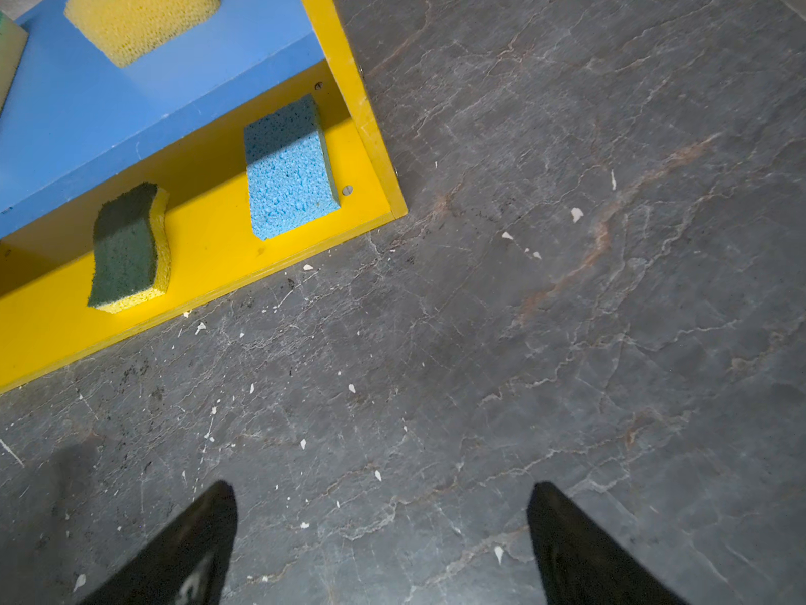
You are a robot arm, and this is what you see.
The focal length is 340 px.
How much more must the gripper move forward for its fingers to be level with the wavy sponge at (127,28)?
(1) 227 mm
(2) 153 mm
(3) 102 mm
(4) 338 mm
(2)
am i left of the wavy sponge at (127,28)
(1) No
(2) Yes
(1)
Compute the displacement from the fingertips to the light blue sponge at (288,160) in the end-effector frame.
(1) right by 90 mm / down by 59 mm / forward by 257 mm
(2) left by 90 mm / down by 59 mm / forward by 257 mm
(3) left by 90 mm / up by 59 mm / forward by 257 mm
(4) right by 90 mm / up by 59 mm / forward by 257 mm
(3)
